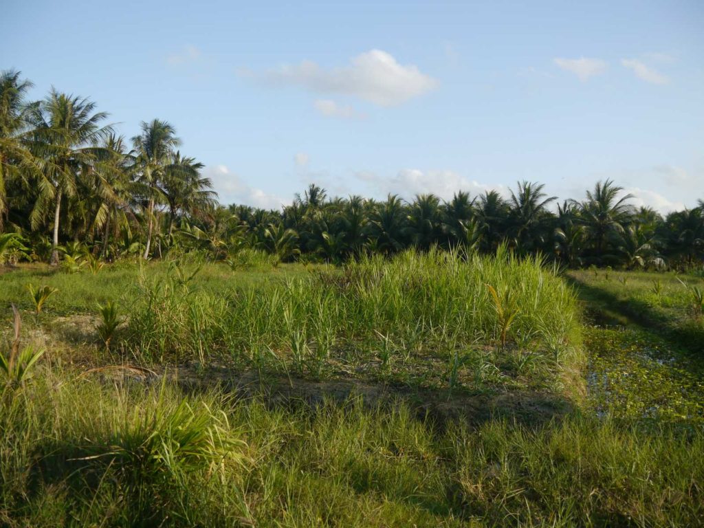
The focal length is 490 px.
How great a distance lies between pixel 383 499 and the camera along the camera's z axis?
3000 mm

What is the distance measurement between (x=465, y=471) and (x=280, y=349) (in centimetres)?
303

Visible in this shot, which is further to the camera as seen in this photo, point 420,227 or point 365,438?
point 420,227

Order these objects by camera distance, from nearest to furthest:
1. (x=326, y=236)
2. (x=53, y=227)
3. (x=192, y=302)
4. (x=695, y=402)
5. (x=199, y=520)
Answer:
(x=199, y=520) → (x=695, y=402) → (x=192, y=302) → (x=53, y=227) → (x=326, y=236)

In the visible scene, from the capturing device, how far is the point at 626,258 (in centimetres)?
2709

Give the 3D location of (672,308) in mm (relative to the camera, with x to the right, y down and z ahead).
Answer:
(7021, 973, 10812)

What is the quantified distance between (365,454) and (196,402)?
125cm

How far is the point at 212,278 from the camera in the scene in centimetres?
1521

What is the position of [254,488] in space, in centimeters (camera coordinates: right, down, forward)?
(-59, 137, 300)

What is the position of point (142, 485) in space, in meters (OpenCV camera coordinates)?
(-1.16, 1.23, 2.73)

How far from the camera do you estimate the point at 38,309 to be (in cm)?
763

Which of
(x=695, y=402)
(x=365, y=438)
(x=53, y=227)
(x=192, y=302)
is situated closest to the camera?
(x=365, y=438)

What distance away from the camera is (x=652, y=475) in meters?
3.16

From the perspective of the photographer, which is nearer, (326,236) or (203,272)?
(203,272)

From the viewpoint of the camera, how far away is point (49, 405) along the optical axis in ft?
11.4

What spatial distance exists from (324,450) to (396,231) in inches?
1122

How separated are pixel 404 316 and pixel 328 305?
1073 millimetres

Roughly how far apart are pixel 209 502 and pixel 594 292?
15.4 meters

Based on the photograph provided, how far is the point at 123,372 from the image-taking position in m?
5.27

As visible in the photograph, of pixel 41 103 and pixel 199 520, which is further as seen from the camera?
pixel 41 103

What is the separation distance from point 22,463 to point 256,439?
4.63 feet

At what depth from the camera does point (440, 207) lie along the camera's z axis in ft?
108

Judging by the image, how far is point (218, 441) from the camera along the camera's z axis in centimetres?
305
